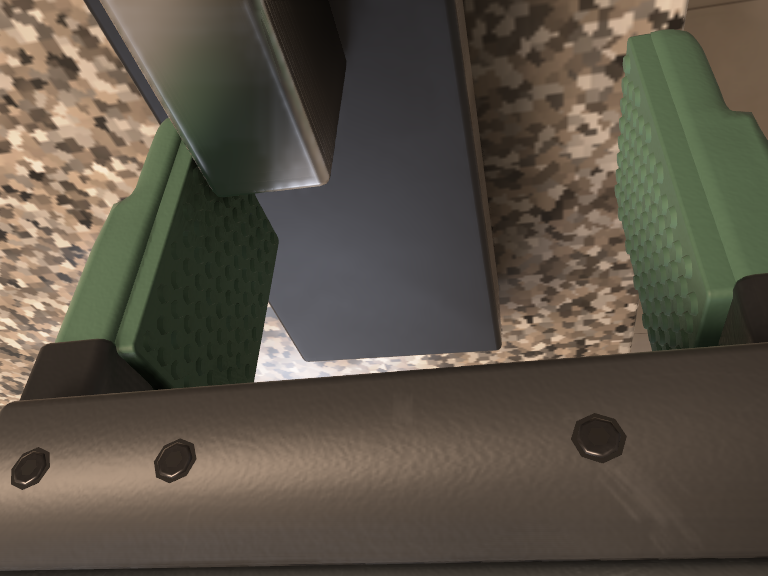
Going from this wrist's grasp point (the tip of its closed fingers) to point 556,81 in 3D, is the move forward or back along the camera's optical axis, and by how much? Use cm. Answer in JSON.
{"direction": "forward", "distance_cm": 3.8}

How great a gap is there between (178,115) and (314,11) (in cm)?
3.0

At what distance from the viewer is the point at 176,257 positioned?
104 millimetres

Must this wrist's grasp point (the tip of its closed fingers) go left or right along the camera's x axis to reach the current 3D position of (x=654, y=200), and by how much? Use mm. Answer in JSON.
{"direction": "right", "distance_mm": 31}

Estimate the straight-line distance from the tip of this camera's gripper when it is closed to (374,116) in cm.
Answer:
2.1

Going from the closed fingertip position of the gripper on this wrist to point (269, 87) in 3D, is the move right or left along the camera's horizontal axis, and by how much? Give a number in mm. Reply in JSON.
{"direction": "left", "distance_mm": 25}

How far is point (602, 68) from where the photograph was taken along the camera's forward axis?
0.163 metres

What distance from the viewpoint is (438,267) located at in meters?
0.186

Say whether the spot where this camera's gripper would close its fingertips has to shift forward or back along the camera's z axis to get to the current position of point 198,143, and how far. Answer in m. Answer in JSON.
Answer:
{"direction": "back", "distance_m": 0.021}

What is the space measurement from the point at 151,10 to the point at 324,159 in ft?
0.114

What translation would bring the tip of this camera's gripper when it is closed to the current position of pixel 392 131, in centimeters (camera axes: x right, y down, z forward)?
(-0.6, -0.9, 1.8)

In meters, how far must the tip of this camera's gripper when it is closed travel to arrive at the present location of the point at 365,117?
0.023

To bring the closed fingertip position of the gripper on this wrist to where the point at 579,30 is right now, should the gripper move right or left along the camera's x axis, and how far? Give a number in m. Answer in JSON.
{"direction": "right", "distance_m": 0.038}

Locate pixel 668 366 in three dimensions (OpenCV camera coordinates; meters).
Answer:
(0.027, 0.008, 0.064)

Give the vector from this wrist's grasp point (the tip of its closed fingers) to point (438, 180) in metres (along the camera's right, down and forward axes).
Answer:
(0.005, 0.000, 0.030)

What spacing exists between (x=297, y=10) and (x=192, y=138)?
1.03 inches

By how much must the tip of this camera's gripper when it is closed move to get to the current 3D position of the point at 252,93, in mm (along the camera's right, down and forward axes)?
(-27, -3, -30)

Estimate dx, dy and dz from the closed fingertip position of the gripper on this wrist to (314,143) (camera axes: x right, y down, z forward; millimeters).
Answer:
(-19, 2, -21)

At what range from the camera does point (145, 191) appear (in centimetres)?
10.9

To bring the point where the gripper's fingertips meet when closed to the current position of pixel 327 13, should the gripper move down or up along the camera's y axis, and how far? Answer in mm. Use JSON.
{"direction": "up", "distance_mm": 24}
